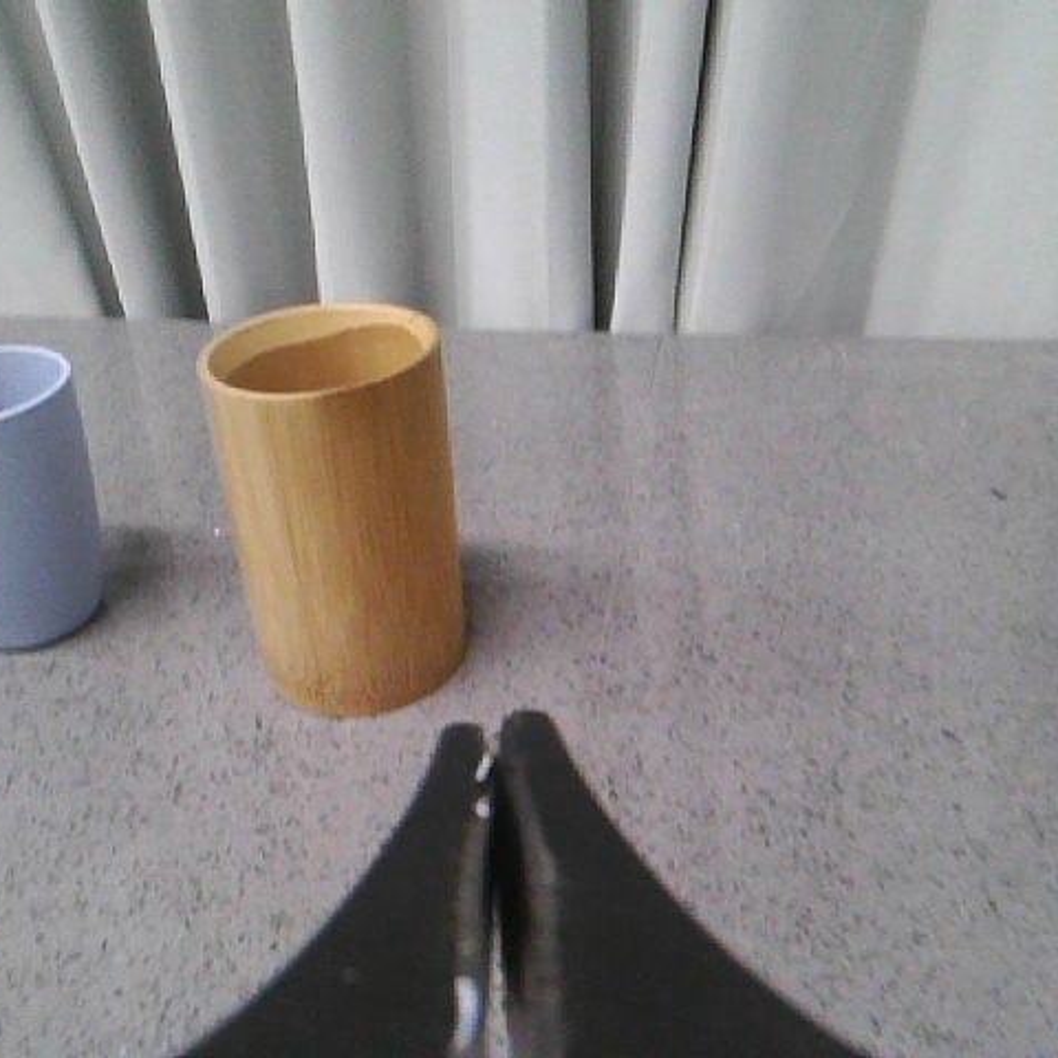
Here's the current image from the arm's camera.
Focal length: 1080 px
(1) Across, is the taller tan bamboo cylinder holder bigger than 4.3 inches?
Solution: no
(2) How long does the taller tan bamboo cylinder holder measure from end to end?
Solution: 5.8 inches
